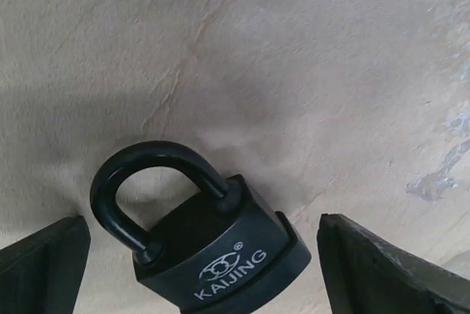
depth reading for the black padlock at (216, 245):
144 mm.
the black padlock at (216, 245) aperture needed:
53 mm.
